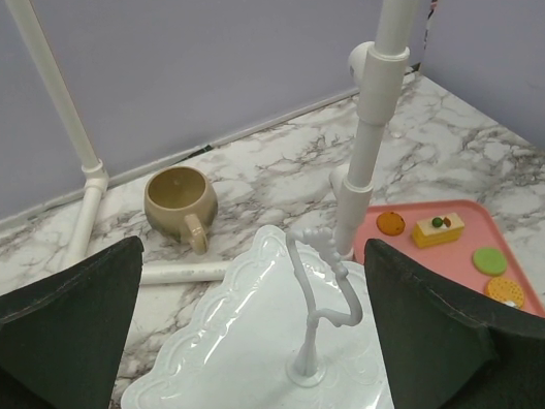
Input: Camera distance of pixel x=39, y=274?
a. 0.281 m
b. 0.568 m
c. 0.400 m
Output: b
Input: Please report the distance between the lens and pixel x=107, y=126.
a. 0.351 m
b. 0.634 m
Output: b
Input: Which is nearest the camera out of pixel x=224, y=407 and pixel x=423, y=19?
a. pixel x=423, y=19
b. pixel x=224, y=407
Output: b
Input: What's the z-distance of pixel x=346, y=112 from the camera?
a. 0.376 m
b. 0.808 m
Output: b
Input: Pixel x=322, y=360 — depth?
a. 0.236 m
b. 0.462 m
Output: a
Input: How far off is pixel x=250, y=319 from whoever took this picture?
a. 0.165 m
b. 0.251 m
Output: b
